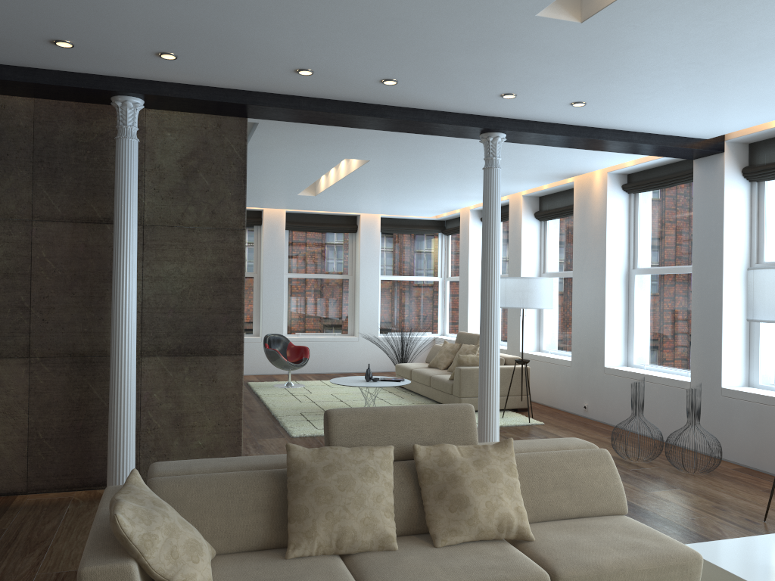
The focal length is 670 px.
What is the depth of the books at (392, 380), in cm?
850.5
